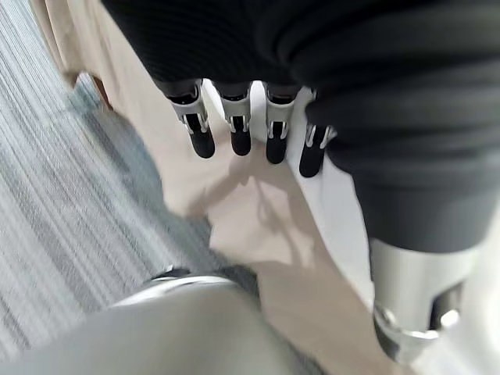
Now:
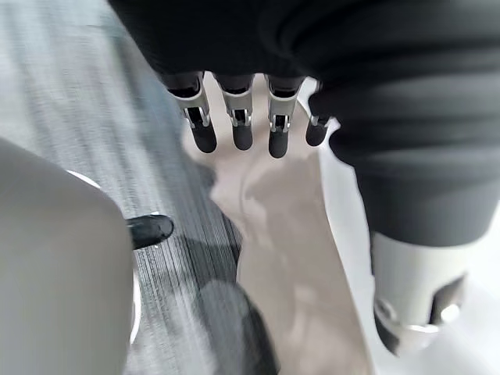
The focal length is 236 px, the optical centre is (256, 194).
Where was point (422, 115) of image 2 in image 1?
on the gripper
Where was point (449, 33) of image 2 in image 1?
on the gripper
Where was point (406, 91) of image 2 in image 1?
on the gripper
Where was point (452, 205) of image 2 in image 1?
on the gripper
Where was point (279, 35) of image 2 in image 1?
on the gripper
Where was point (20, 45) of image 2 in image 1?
[37, 134]
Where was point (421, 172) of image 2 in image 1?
on the gripper
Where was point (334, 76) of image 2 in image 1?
on the gripper
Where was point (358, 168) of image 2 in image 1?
on the gripper
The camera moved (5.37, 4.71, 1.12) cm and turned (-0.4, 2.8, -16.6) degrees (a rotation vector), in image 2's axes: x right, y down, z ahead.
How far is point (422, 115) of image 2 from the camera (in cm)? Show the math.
Same point in image 1: it moves with the camera, so can't triangulate
Depth by eye ≈ 4.9 cm
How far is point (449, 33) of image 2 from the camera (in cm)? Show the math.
Same point in image 1: it moves with the camera, so can't triangulate
Depth by eye ≈ 4.0 cm
